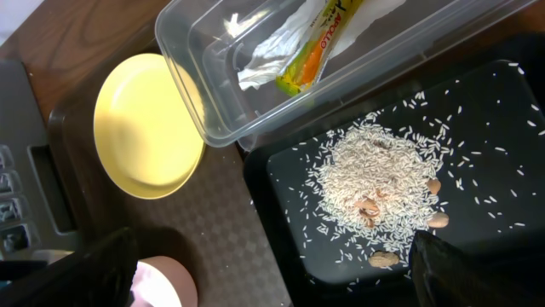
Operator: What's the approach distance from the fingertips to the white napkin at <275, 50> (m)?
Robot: 0.230 m forward.
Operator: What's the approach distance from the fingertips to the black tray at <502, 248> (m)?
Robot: 0.112 m forward.
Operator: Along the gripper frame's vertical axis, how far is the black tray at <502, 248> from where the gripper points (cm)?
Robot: In the gripper's frame, the vertical correction needed to align with the black tray at <502, 248> is 10.4 cm down.
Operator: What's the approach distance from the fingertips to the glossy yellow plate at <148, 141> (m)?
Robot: 0.272 m forward.
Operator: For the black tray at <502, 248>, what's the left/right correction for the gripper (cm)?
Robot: From here, 20.2 cm right.
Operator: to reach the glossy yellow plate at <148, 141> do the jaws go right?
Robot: no
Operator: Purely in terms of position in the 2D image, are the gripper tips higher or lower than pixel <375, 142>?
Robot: In the 2D image, the gripper tips appear lower than pixel <375, 142>.
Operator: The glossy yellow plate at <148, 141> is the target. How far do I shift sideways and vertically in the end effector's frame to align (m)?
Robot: The gripper should go 0.166 m left and 0.070 m down.
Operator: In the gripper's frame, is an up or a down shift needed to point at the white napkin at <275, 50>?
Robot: In gripper coordinates, the vertical direction toward the white napkin at <275, 50> is up.
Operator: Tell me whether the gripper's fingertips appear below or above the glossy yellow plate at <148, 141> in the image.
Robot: The gripper's fingertips appear below the glossy yellow plate at <148, 141> in the image.
